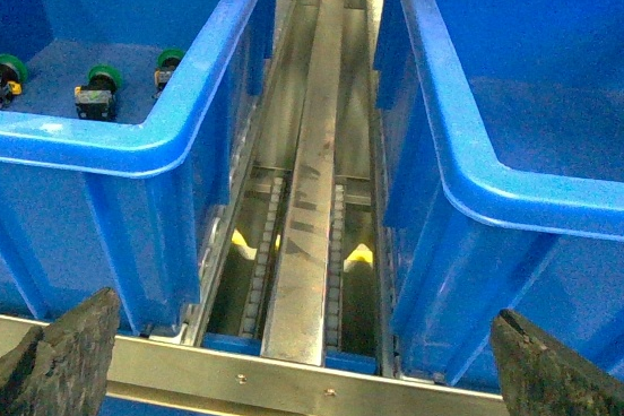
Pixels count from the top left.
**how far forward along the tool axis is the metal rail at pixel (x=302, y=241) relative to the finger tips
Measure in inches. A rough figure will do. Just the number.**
8

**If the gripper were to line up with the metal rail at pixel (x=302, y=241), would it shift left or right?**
right

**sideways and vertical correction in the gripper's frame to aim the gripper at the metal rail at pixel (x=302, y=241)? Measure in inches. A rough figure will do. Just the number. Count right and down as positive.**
1, 5

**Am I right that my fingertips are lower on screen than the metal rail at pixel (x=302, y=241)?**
yes

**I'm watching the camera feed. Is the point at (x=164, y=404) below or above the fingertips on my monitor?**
below

